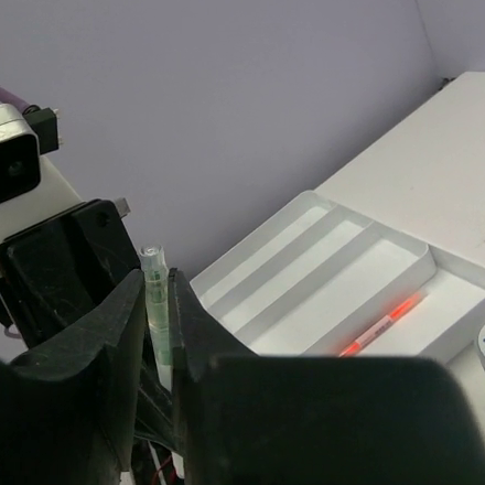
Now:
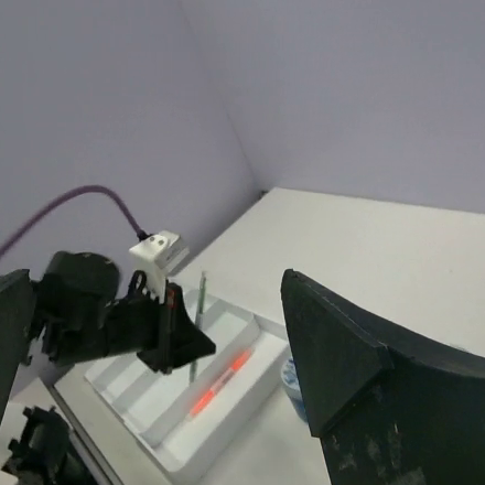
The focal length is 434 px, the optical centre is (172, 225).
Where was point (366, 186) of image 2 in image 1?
out of view
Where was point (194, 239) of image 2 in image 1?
[342, 145]
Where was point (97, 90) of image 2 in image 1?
out of view
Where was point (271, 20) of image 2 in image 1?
out of view
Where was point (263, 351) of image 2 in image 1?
[443, 298]
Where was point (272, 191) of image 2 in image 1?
[460, 77]
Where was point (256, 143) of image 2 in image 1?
[444, 7]
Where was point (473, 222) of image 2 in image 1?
out of view
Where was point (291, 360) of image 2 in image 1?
out of view
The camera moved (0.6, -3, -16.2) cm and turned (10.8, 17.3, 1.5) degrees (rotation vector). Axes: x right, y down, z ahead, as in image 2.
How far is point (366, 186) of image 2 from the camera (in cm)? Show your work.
Same point in image 1: out of view, so can't triangulate
Depth ≈ 87.3 cm
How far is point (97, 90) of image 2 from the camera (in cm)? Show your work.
Same point in image 1: out of view, so can't triangulate
Depth ≈ 85.5 cm
